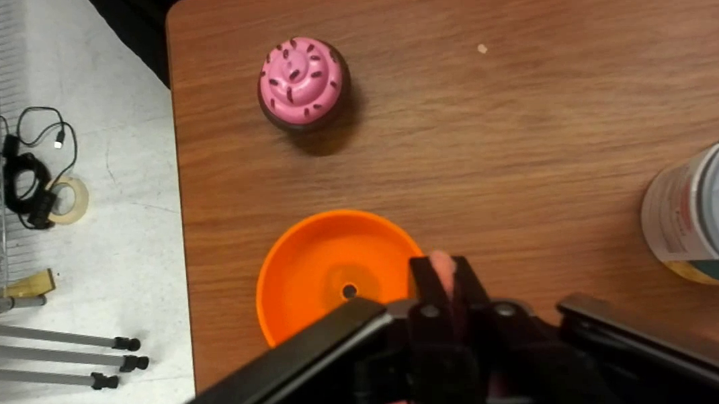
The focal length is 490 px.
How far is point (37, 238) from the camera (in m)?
1.194
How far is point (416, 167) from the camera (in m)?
0.273
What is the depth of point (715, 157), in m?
0.190
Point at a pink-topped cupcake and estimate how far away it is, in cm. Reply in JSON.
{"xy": [302, 81], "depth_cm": 23.9}
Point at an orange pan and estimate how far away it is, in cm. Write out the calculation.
Pixel: (343, 255)
Endpoints: (255, 294), (411, 238)
Size in pixels = sqrt((411 - 255)**2 + (294 - 238)**2) = 166 px
Actual size ~ 8.3 cm
Distance = focal length * actual size / size in pixels = 490 * 8.3 / 166 = 24.5 cm
